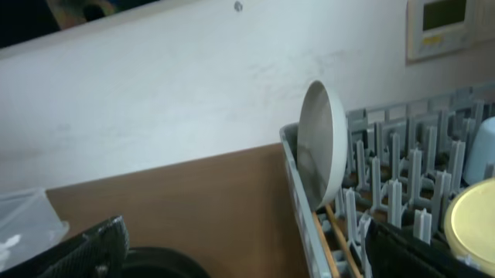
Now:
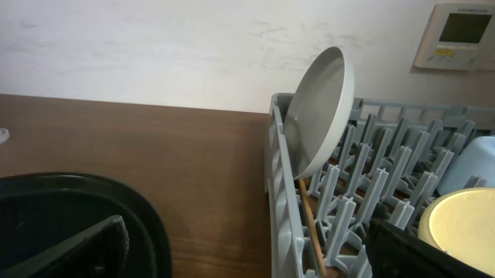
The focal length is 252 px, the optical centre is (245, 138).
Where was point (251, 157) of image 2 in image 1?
[277, 191]
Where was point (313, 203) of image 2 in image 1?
[343, 224]
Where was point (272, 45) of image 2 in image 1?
[268, 81]
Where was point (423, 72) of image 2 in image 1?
[419, 62]
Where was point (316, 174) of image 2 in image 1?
[338, 196]
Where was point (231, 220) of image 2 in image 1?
[272, 259]
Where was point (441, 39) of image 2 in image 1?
[424, 29]
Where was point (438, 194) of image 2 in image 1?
[465, 184]
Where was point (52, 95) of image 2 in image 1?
[93, 177]
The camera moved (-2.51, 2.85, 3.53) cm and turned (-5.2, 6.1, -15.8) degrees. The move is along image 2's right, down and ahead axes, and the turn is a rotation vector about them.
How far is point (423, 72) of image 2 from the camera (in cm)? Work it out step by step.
Match in image 1: (419, 62)
Lens distortion: small
Corrected for the turn = (419, 62) rotated by (5.2, -6.1, 15.8) degrees = (402, 88)
Disparity in x = 402 - 423 = -21 px
Pixels from centre = 402 - 245 = 157 px
Depth = (focal length * move right - pixels from centre * move ahead) / disparity = (252 * (-2.51) - 157 * 3.53) / (-21) = (-632.52 - 554.21) / (-21) = -1186.73 / (-21) = 56.5 cm
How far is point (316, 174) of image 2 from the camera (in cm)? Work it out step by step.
Match in image 1: (338, 196)
Lens distortion: small
Corrected for the turn = (338, 196) rotated by (5.2, -6.1, 15.8) degrees = (292, 190)
Disparity in x = 292 - 316 = -24 px
Pixels from centre = 292 - 245 = 47 px
Depth = (focal length * move right - pixels from centre * move ahead) / disparity = (252 * (-2.51) - 47 * 3.53) / (-24) = (-632.52 - 165.91) / (-24) = -798.43 / (-24) = 33.3 cm
